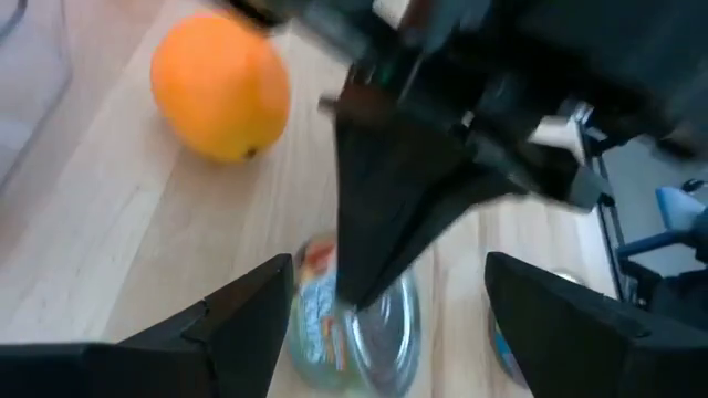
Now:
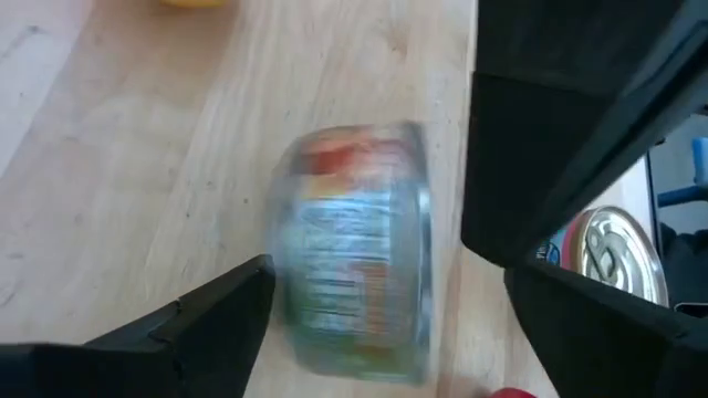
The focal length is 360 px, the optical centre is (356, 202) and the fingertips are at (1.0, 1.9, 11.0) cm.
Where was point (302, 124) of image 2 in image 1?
[313, 226]
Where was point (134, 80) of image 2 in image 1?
[197, 215]
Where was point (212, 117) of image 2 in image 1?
[250, 231]
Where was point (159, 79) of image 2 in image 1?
[212, 212]
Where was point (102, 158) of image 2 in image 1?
[181, 269]
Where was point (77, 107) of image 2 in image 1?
[164, 237]
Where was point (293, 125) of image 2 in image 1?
[306, 228]
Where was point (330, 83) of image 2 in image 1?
[330, 195]
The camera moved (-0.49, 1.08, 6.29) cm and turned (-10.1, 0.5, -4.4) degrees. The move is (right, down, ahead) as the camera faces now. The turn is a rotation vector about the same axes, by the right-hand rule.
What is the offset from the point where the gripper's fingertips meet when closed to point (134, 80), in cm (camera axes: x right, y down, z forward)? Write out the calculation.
Same point in image 1: (197, 215)
Lens distortion: small
Without the rotation = (197, 215) rotated by (10.1, -0.5, 4.4) degrees = (193, 139)
Disparity in x = 193 − 134 = 59 px
Pixels from centre = 193 − 356 = -163 px
Depth = (focal length × move right − pixels from centre × move ahead) ÷ disparity = (360 × (-0.49) − (-163) × 6.29) ÷ 59 = (-176.4 − (-1025.27)) ÷ 59 = 848.87 ÷ 59 = 14.4 cm
Right of the camera ≈ -9.0 cm
Down from the camera ≈ -5.0 cm
From the fingertips = (right, down, depth) − fingertips = (-9.0, -5.0, 14.4) − (1.0, 1.9, 11.0) = (-10.0, -6.9, 3.4) cm
Between the fingers? no
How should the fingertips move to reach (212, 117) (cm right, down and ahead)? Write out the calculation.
Same point in image 1: (250, 231)
Lens distortion: small
Without the rotation = (250, 231) rotated by (10.1, -0.5, 4.4) degrees = (247, 159)
Disparity in y = 159 − 117 = 42 px
Pixels from centre = 159 − 202 = -43 px
Depth = (focal length × move down − pixels from centre × move ahead) ÷ disparity = (360 × 1.08 − (-43) × 6.29) ÷ 42 = (388.8 − (-270.47)) ÷ 42 = 659.27 ÷ 42 = 15.7 cm
Right of the camera = (x − centre x) × depth ÷ focal length = (212 − 356) × 15.7 ÷ 360 = -6.3 cm
Down from the camera = (y − centre y) × depth ÷ focal length = (117 − 202) × 15.7 ÷ 360 = -3.7 cm
From the fingertips = (right, down, depth) − fingertips = (-6.3, -3.7, 15.7) − (1.0, 1.9, 11.0) = (-7.3, -5.6, 4.7) cm
Between the fingers? no
